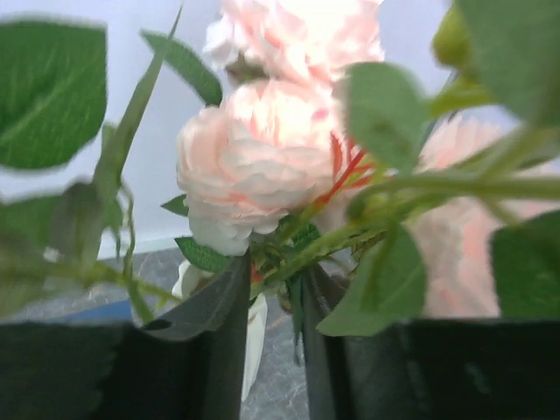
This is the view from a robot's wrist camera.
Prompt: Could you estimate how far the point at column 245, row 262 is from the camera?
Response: 5.0 inches

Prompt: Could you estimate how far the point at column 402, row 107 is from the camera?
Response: 4.0 inches

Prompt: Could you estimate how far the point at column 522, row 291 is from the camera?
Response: 2.7 inches

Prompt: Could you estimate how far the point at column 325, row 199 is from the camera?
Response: 4.8 inches

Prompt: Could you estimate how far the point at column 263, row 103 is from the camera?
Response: 5.0 inches

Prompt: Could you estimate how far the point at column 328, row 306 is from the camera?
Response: 3.4 inches

